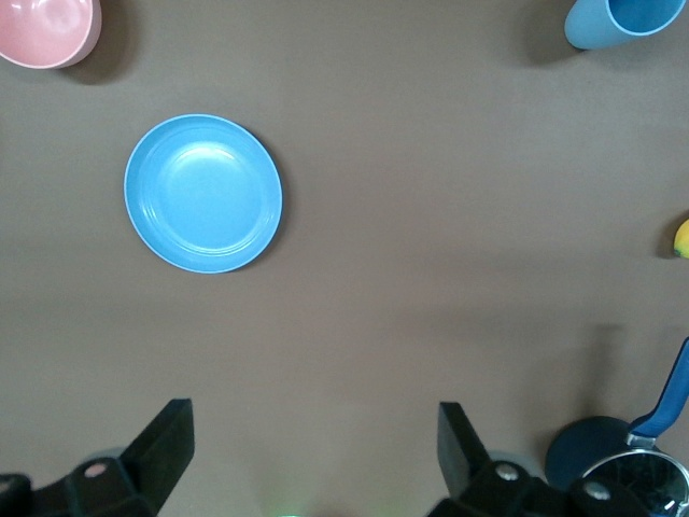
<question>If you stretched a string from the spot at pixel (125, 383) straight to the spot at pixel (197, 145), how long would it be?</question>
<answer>36.4 cm</answer>
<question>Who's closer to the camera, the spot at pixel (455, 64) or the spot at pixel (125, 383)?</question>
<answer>The spot at pixel (455, 64)</answer>
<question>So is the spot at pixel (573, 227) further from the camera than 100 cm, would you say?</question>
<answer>No</answer>
